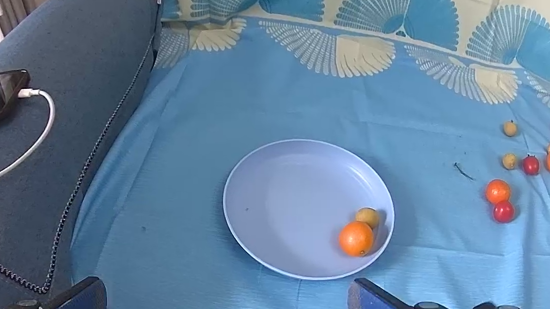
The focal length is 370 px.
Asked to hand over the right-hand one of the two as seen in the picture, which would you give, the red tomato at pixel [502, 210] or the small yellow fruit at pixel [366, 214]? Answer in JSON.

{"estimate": "the red tomato"}

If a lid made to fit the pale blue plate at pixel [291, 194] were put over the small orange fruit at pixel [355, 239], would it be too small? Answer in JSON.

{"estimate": "no"}

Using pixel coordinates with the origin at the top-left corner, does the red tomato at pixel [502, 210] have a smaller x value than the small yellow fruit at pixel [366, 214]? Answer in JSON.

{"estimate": "no"}

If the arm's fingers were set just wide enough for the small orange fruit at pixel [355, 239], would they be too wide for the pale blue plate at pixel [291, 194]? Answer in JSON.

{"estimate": "no"}

